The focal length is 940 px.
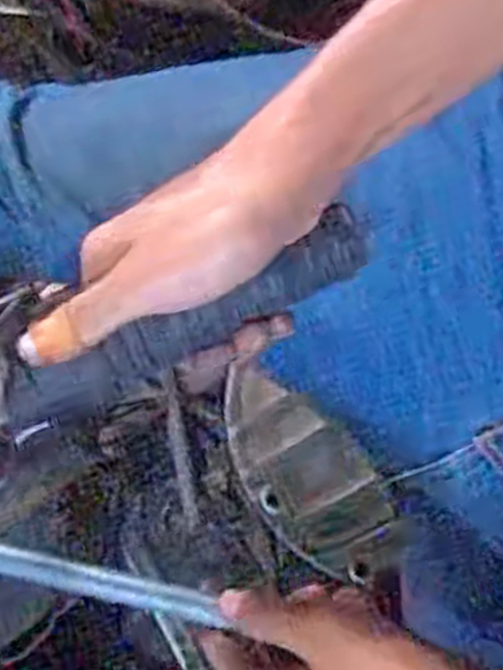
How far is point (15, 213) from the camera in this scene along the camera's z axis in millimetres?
575

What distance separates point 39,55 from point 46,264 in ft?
1.439

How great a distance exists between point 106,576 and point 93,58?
63.7cm

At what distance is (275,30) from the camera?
898 millimetres

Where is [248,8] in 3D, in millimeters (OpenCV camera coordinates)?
(-4, -302, 883)

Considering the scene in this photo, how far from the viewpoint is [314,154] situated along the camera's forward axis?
1.164ft

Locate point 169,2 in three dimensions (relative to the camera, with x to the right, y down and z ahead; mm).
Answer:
(-77, -307, 876)

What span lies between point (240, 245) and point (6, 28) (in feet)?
2.284

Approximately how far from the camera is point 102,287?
0.358m

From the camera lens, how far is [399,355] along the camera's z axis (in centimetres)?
45.7

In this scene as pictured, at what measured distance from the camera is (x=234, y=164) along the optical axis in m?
0.353

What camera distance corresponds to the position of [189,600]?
437 millimetres

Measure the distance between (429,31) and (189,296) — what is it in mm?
132

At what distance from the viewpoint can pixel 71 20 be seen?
3.008ft

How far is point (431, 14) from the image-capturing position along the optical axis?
0.357m

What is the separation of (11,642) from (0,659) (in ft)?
0.044

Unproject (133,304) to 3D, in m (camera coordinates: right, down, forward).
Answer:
(-0.045, -0.011, 0.354)
